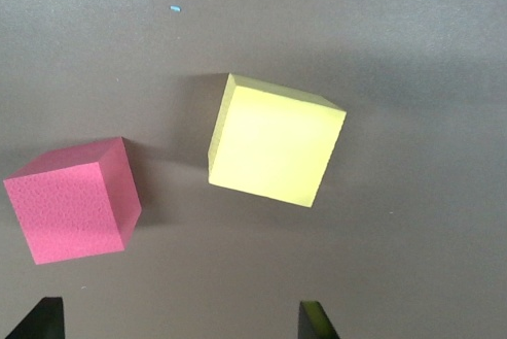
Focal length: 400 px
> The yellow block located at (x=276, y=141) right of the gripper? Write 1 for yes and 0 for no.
1
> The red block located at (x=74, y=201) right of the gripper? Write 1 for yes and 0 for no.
0
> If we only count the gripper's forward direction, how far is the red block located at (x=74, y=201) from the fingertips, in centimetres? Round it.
It's 8 centimetres.
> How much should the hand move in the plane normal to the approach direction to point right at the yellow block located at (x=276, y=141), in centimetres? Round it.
It's 5 centimetres to the right and 7 centimetres up.
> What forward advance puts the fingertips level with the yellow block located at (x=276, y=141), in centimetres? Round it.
7 centimetres or so.
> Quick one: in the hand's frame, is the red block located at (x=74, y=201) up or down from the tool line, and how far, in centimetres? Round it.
The gripper's vertical error to the red block located at (x=74, y=201), expressed in its own frame, is 4 centimetres up.
